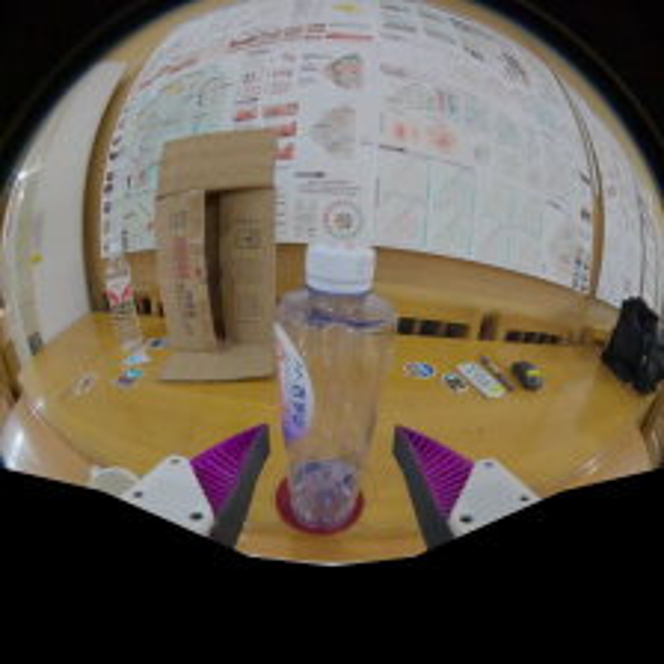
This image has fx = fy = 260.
Of the point at (235, 217) and the point at (422, 321), the one nearer the lens is the point at (235, 217).
The camera's distance to the point at (265, 268) comes out to 43.2 cm.
Of the pair the point at (490, 357) and the point at (220, 354), the one farther out is the point at (490, 357).
Measured from the camera, the point at (523, 348) is 57.6 cm away.
The distance from the camera to the point at (182, 247) is 36.2 cm.
The point at (182, 247) lies at a distance from the point at (220, 354) of about 20.5 cm.
The 3D distance between the point at (235, 217) and the point at (523, 348) comes to 76.1 cm.
